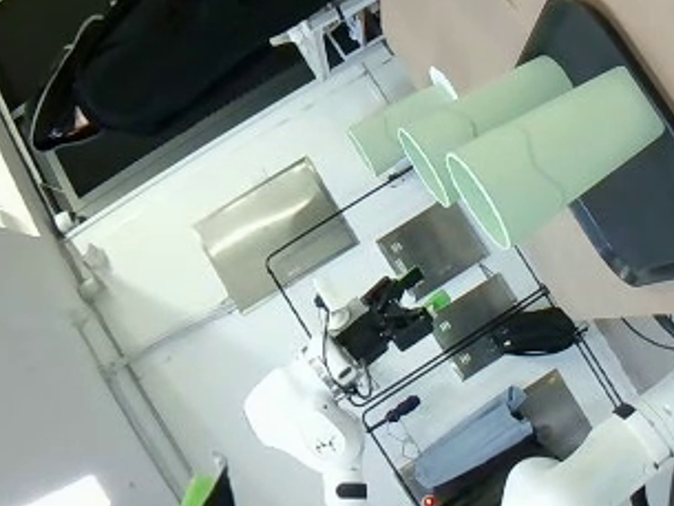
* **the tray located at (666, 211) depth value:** 66.8cm
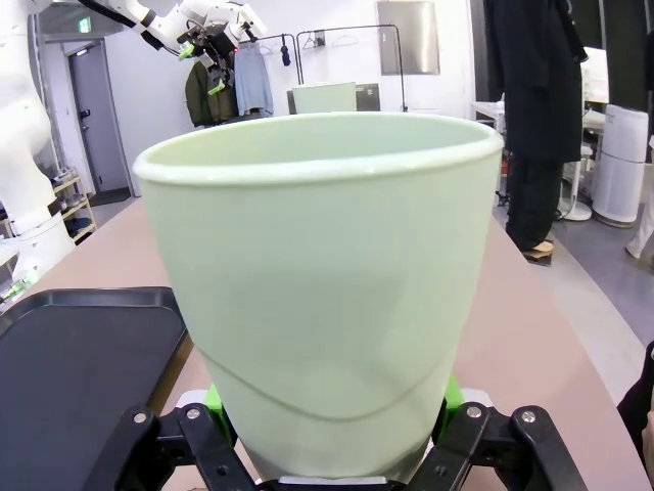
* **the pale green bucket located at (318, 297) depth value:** 6.0cm
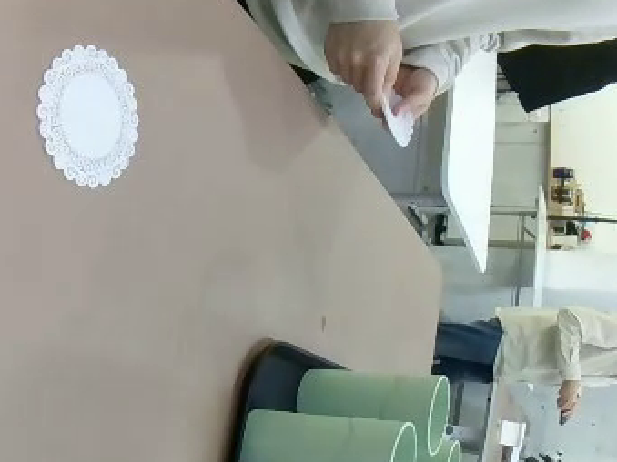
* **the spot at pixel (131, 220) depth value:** 46.9cm
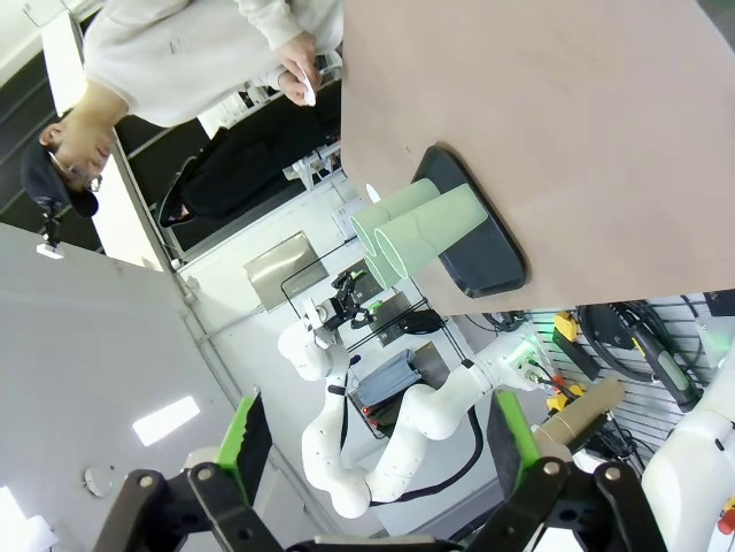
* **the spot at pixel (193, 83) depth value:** 76.5cm
